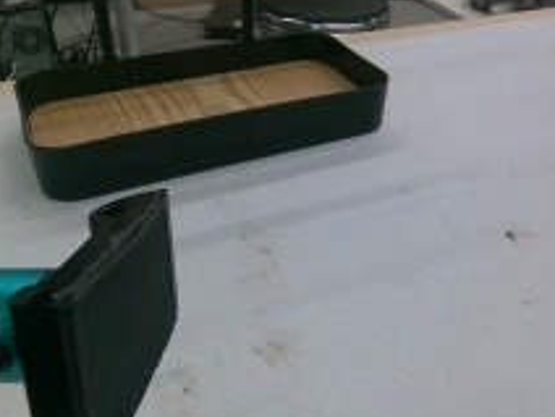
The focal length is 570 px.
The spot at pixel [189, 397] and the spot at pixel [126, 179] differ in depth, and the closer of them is the spot at pixel [189, 397].
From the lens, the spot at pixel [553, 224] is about 27.2 centimetres away.
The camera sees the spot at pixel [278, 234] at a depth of 26.8 centimetres.
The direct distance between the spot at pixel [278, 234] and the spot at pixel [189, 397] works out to 9.3 centimetres.
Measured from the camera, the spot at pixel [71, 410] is 7.0 centimetres away.
